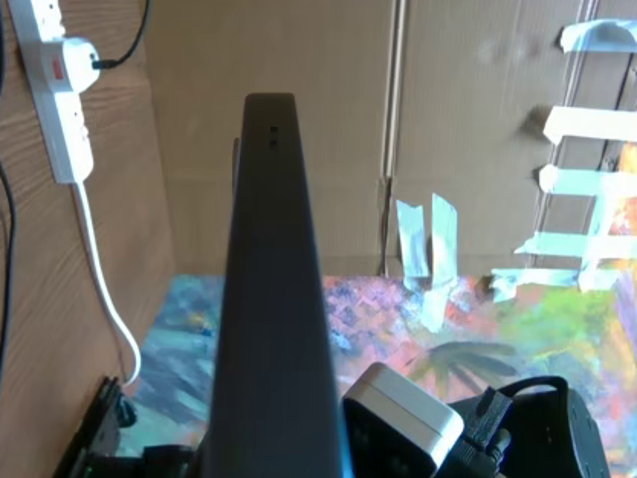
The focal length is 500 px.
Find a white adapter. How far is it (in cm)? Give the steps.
Location: (57, 57)
Edges: (31, 85), (94, 68)
Apparent size = sqrt((94 - 31)^2 + (85 - 68)^2) = 65 px
Physical size: about 6.5 cm
Depth = focal length * physical size / apparent size = 500 * 6.5 / 65 = 50.0 cm
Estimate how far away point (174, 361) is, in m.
1.174
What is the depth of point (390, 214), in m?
0.988
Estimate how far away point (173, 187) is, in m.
0.990
